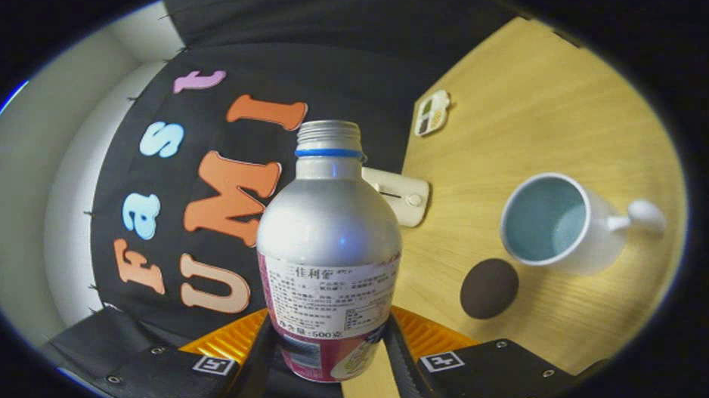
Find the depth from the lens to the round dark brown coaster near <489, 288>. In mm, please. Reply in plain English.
Looks like 263 millimetres.

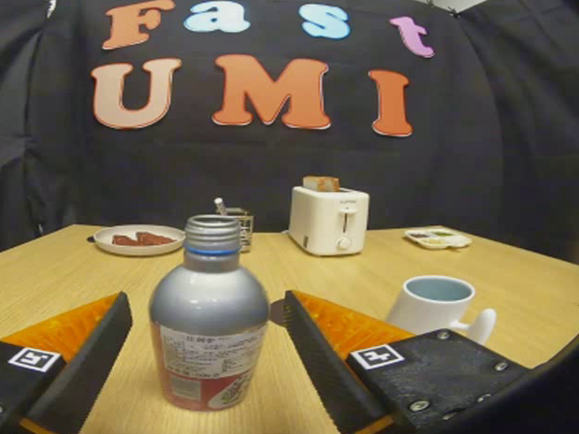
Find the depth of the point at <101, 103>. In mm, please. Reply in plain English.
Looks like 853 millimetres.

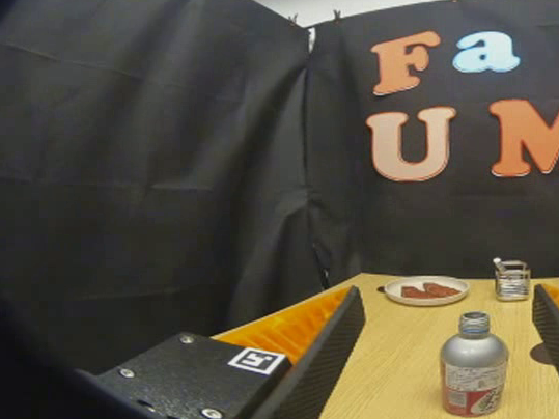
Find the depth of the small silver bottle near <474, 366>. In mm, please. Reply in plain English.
Looks like 276 millimetres.

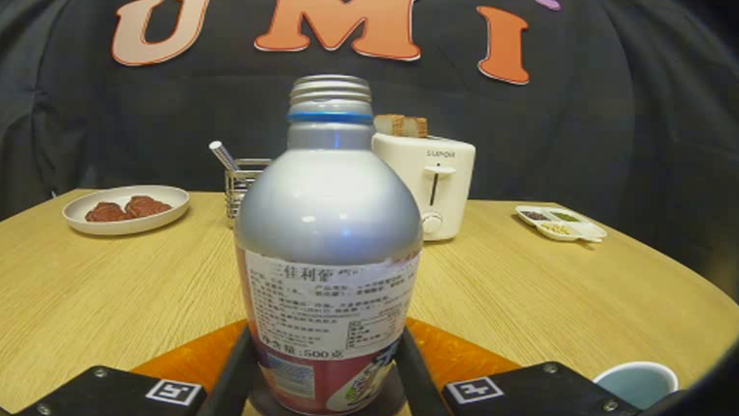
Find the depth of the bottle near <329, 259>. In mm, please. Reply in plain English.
Looks like 93 millimetres.

